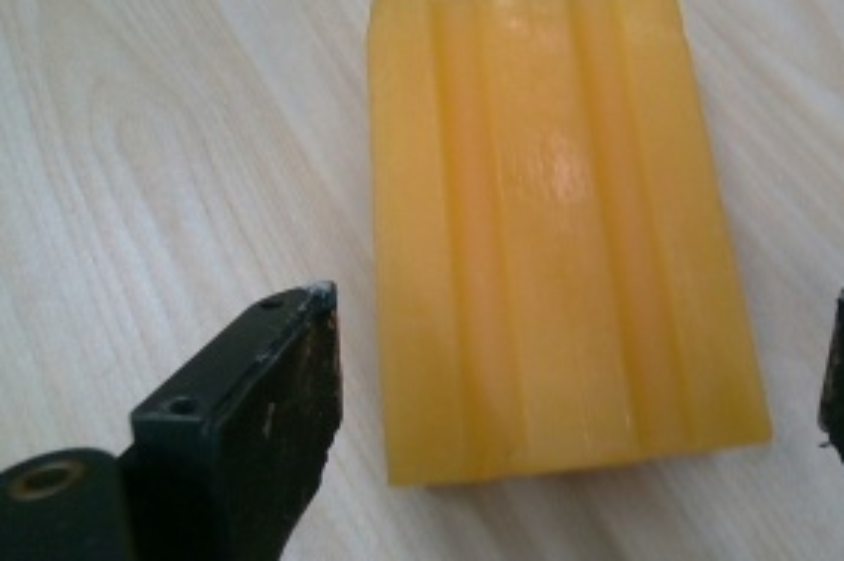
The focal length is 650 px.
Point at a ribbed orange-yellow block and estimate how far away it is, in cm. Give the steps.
Location: (568, 353)
Endpoints: (376, 240), (721, 212)
Size in the image = sqrt((721 - 376)**2 + (240 - 212)**2) = 346 px
Real size ~ 6.9 cm
Distance from the camera = focal length * real size / size in the image = 650 * 6.9 / 346 = 13.0 cm
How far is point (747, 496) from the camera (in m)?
0.14
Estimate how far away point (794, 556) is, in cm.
13.9
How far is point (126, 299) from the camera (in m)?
0.16
